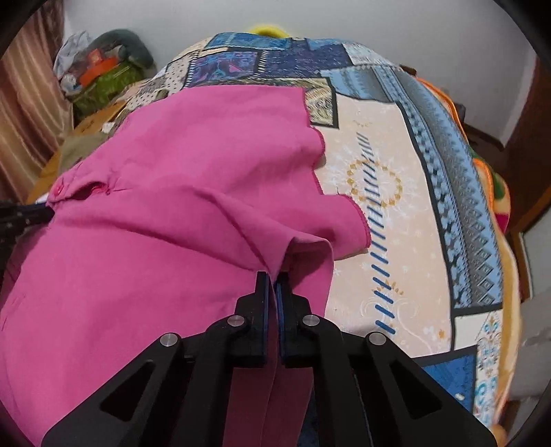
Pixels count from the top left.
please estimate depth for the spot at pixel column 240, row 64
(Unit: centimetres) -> 39.7
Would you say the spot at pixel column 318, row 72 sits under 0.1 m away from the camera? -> No
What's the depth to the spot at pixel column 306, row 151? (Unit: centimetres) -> 16.6
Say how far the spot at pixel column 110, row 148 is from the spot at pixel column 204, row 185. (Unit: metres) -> 0.139
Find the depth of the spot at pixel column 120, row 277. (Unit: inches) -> 4.0
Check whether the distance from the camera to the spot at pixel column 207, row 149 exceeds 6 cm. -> Yes
